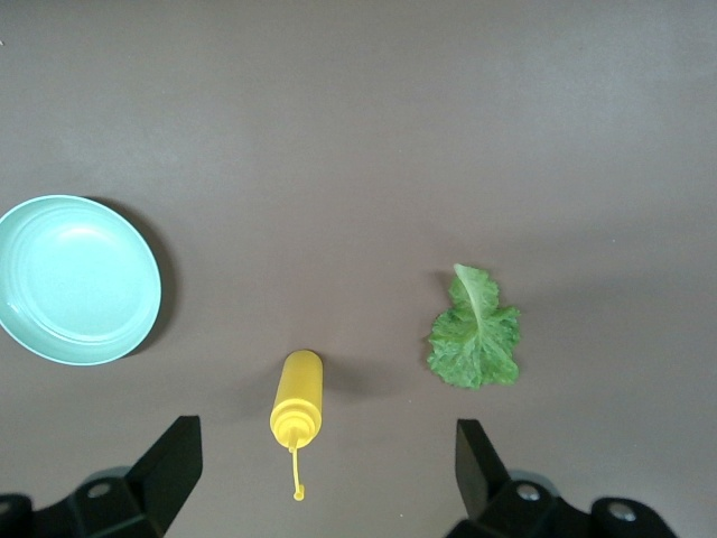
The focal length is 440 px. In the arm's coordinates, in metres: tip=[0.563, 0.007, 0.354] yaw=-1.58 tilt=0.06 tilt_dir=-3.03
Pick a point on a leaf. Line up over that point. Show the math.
Leaf: pixel (474, 336)
Going straight down, the gripper lands at: (347, 270)
Gap right in the picture ≈ 0.149 m
Gap up in the picture ≈ -0.078 m
Picture right, in the arm's axes = (cos(yaw), sin(yaw)) = (cos(-1.58), sin(-1.58)) = (-0.009, -1.000)
Picture up, in the arm's axes = (-sin(yaw), cos(yaw)) = (1.000, -0.009)
Move = gap right · picture right + gap up · picture up = 0.149 · (-0.009, -1.000) + (-0.078) · (1.000, -0.009) = (-0.079, -0.148) m
Target = tip + move = (0.563, 0.007) + (-0.079, -0.148) = (0.484, -0.141) m
Length of the move = √((-0.079)² + (-0.148)²) = 0.168 m
Lined up before moving (within 0.02 m)? 0.168 ≥ 0.02, so no
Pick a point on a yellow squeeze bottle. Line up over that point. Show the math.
Yellow squeeze bottle: pixel (295, 420)
Going straight down, the gripper lands at: (347, 270)
Gap right in the picture ≈ -0.046 m
Gap up in the picture ≈ -0.113 m
Picture right, in the arm's axes = (cos(yaw), sin(yaw)) = (cos(-1.58), sin(-1.58)) = (-0.009, -1.000)
Picture up, in the arm's axes = (-sin(yaw), cos(yaw)) = (1.000, -0.009)
Move = gap right · picture right + gap up · picture up = -0.046 · (-0.009, -1.000) + (-0.113) · (1.000, -0.009) = (-0.113, 0.047) m
Target = tip + move = (0.563, 0.007) + (-0.113, 0.047) = (0.450, 0.054) m
Length of the move = √((-0.113)² + 0.047²) = 0.122 m
Lined up before moving (within 0.02 m)? 0.122 ≥ 0.02, so no
